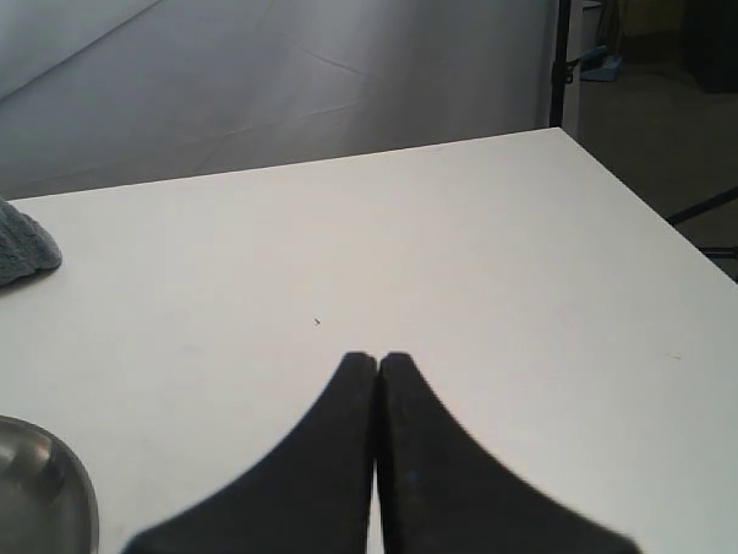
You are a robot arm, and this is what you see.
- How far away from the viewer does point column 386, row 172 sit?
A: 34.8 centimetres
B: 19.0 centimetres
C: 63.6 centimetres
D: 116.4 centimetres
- C
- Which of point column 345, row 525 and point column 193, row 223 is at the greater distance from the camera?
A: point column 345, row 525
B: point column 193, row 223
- B
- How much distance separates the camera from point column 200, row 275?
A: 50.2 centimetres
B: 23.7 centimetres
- A
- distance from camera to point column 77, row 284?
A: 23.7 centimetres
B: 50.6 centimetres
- B
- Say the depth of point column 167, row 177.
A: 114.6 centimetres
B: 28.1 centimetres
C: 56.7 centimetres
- A
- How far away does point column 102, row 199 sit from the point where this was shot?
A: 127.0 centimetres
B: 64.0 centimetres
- B
